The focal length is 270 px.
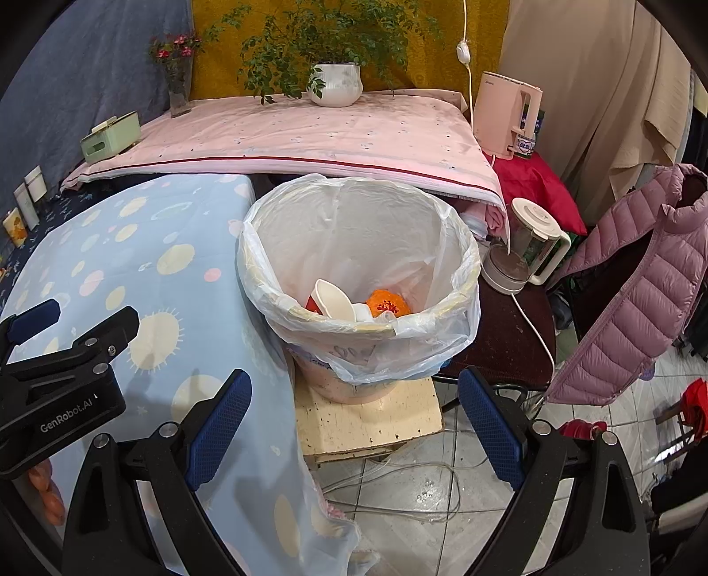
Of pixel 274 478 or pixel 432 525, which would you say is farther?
pixel 432 525

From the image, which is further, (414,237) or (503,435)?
(414,237)

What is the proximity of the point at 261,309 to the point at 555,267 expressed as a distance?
0.678m

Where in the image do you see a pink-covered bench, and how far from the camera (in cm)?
(309,137), 42.9 cm

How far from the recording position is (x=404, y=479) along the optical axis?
0.732 meters

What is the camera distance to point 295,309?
20.6 centimetres

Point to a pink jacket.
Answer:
[632,288]

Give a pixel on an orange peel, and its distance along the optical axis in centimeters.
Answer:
[387,303], 43.6 centimeters

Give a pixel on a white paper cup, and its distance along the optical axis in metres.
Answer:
(332, 299), 0.351 metres

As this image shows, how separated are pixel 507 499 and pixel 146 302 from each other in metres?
1.111

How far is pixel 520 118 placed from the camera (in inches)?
20.34

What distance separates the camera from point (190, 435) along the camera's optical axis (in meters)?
0.064

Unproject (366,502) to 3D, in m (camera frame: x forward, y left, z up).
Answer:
(0.684, -0.032, -0.637)

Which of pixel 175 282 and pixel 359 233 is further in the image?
pixel 359 233

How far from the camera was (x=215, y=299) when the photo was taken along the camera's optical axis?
0.755 feet

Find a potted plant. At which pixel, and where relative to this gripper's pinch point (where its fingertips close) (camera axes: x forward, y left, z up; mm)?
(334,84), offset (444, 59, 610)

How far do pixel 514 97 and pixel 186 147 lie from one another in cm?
78.4

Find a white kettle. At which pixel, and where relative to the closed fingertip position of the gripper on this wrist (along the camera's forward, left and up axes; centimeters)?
(526,248), offset (42.9, -40.8, 15.5)

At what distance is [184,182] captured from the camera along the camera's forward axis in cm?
39.6

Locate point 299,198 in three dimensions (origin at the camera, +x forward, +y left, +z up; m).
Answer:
(0.335, 0.073, 0.128)

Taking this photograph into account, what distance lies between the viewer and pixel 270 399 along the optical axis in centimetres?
22.6

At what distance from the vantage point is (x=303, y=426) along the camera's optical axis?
0.386m

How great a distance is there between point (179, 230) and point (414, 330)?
31.5 cm
